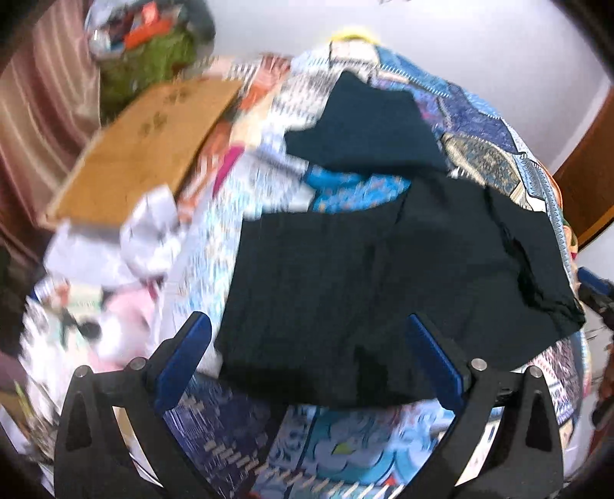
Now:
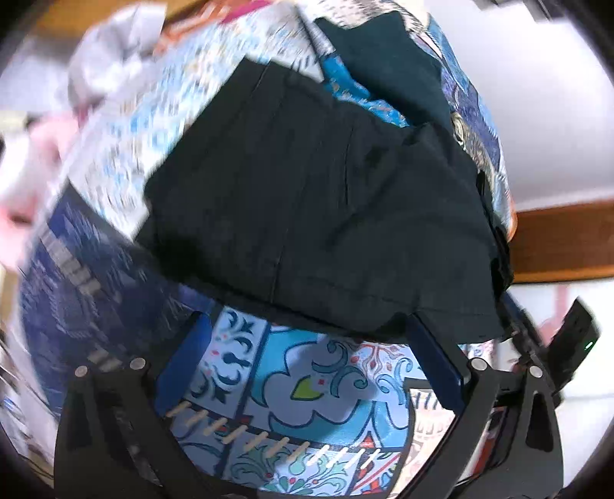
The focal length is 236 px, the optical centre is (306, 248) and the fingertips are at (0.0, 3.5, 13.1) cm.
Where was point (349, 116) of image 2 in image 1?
[339, 228]
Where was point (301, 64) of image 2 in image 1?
[289, 195]
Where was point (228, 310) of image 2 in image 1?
[292, 405]
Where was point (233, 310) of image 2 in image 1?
[295, 404]
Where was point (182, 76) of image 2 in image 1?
[206, 261]
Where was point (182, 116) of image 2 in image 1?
[219, 292]
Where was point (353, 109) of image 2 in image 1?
[341, 220]
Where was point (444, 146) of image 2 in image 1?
[436, 194]
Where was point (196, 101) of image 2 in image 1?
[224, 277]
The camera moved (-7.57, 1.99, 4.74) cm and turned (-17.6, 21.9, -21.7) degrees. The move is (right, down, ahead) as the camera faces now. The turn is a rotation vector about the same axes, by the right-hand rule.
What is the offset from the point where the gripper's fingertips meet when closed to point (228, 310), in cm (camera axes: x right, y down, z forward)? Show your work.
In image 1: (292, 405)
Lens distortion: too large to triangulate
Depth ≈ 12.3 cm
Right of the camera ≈ -4.3 cm
Down from the camera ≈ 3.5 cm
Offset = (right, down, depth) - fingertips = (-4.3, 3.5, 12.3) - (0.0, 3.5, 13.1) = (-4.3, 0.0, -0.8) cm
If I closed now, would that point be between the fingertips? maybe
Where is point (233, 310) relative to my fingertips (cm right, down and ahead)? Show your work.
In image 1: (295, 404)
Lens distortion: too large to triangulate
Depth ≈ 12.4 cm
Right of the camera ≈ -4.1 cm
Down from the camera ≈ 3.5 cm
Offset = (right, down, depth) - fingertips = (-4.1, 3.5, 12.4) - (0.0, 3.5, 13.1) = (-4.1, 0.0, -0.7) cm
If I closed now, would that point be between the fingertips? maybe
